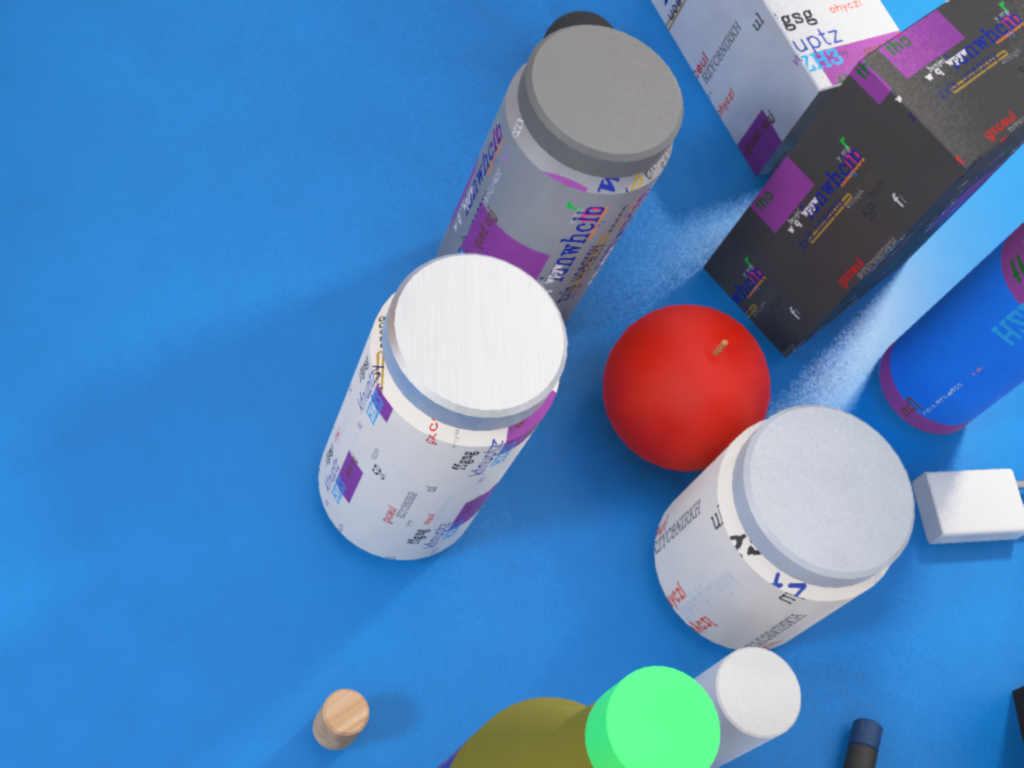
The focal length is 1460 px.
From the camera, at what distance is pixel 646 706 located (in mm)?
362

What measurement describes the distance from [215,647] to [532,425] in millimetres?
165

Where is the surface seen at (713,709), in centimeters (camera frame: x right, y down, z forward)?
(5.1, 8.2, 36.6)

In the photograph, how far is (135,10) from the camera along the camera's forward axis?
2.273 ft

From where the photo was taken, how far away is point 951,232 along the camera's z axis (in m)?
0.77

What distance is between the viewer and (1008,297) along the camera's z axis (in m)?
0.61

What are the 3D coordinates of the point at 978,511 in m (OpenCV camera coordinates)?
(0.218, 0.060, 0.680)

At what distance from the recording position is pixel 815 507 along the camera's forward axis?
0.56 meters

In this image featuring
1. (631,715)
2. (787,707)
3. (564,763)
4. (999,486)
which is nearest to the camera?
(631,715)

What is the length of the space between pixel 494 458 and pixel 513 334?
0.05m

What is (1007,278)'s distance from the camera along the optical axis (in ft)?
2.01

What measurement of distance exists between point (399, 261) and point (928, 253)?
28.3 centimetres

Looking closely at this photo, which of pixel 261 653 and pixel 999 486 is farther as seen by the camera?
pixel 999 486

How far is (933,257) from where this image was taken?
29.88 inches

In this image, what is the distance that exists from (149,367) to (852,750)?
33.8 centimetres

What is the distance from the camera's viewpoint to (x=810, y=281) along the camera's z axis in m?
0.66

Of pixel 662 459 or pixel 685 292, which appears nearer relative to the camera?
pixel 662 459
